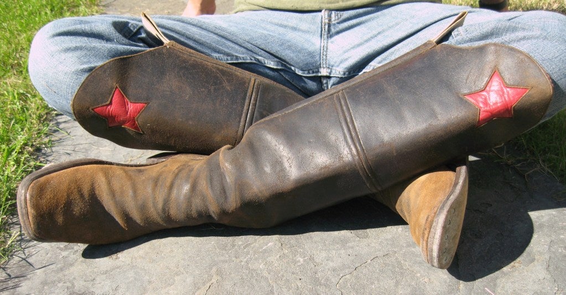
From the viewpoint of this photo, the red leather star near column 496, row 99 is 85 centimetres away.
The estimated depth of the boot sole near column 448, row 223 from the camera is 81 centimetres.
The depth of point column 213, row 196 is 90 centimetres.
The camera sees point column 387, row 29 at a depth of 100 centimetres.
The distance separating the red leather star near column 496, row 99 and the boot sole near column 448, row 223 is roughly 16 centimetres.
